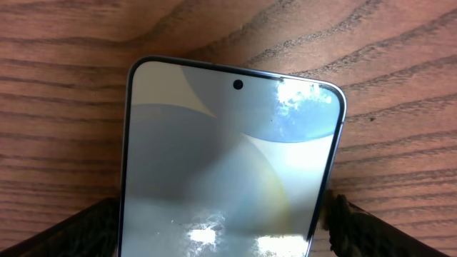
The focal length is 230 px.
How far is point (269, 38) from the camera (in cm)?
8.4
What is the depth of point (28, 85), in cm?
8.8
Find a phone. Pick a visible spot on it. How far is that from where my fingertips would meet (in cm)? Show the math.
Where the fingertips would meet: at (226, 211), depth ≈ 9.5 cm
Phone: at (232, 129), depth ≈ 7.9 cm
Ahead = object depth - fingertip depth = 7.9 - 9.5 = -1.6 cm
Right of the fingertips ≈ 0.2 cm
Down from the fingertips ≈ -3.3 cm
Distance = √(ahead² + right² + down²) = √((-1.6)² + 0.2² + (-3.3)²) = 3.7 cm
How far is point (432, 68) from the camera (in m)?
0.09
